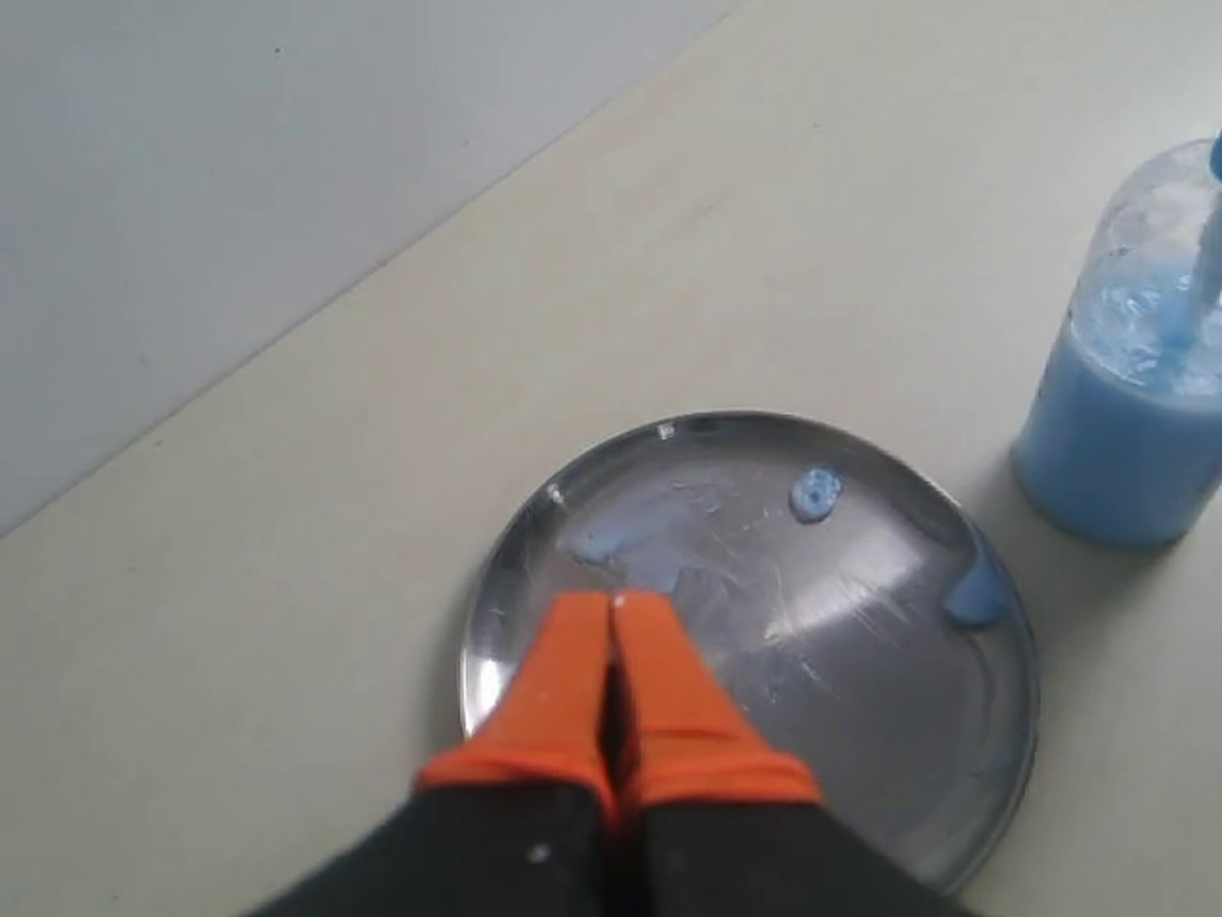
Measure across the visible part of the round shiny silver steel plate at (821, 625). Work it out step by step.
Physical size ≈ 25.9 cm
Edges: (506, 531), (1038, 710)
Apparent size = √((1038 − 506)² + (710 − 531)²) = 561 px
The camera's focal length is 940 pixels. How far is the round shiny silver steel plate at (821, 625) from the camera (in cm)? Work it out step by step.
Depth = focal length × physical size ÷ apparent size = 940 × 25.9 ÷ 561 = 43.4 cm
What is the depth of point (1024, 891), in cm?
37.5
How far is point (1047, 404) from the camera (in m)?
0.43
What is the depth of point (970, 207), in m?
0.60
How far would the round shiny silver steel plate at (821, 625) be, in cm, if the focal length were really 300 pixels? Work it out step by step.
Depth = focal length × physical size ÷ apparent size = 300 × 25.9 ÷ 561 = 13.9 cm
